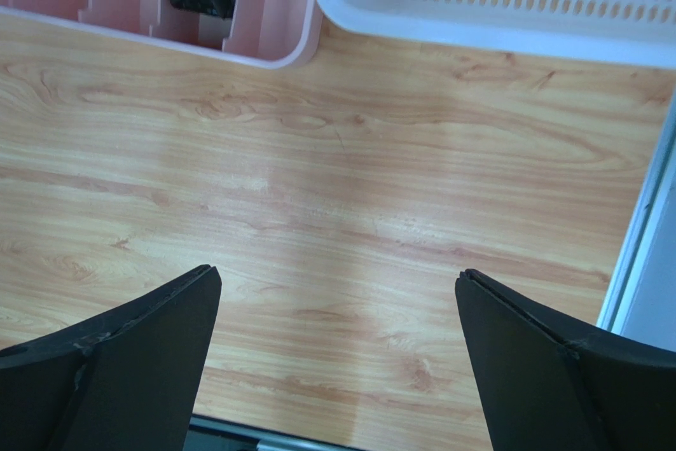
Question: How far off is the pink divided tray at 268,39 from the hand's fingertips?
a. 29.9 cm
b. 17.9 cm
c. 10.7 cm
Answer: a

